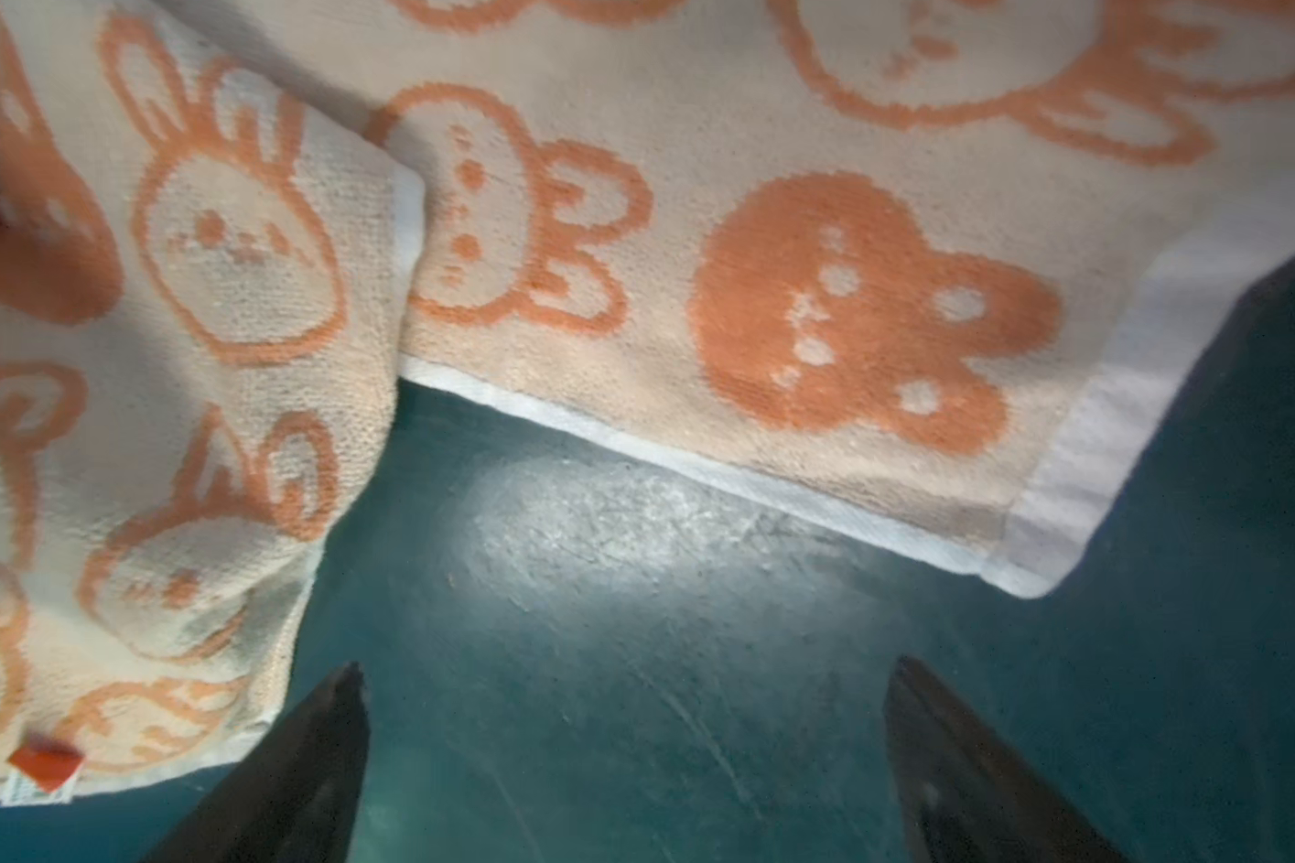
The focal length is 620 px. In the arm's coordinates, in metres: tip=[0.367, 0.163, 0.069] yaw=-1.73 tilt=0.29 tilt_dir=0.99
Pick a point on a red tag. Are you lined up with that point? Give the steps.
Red tag: pixel (42, 767)
Where the gripper would land: (662, 505)
Offset right in the image ≈ -0.156 m
Offset up in the image ≈ -0.072 m
Image right, in the arm's axes = (cos(yaw), sin(yaw)) = (cos(-1.73), sin(-1.73)) = (-0.159, -0.987)
Image up, in the arm's axes = (-sin(yaw), cos(yaw)) = (0.987, -0.159)
Move = offset right × image right + offset up × image up = -0.156 × (-0.159, -0.987) + (-0.072) × (0.987, -0.159) = (-0.046, 0.165) m
Goal = tip + move = (0.367, 0.163) + (-0.046, 0.165) = (0.321, 0.328) m
Length of the move = √((-0.046)² + 0.165²) = 0.171 m
Lined up (within 0.02 m)? 0.171 ≥ 0.02, so no
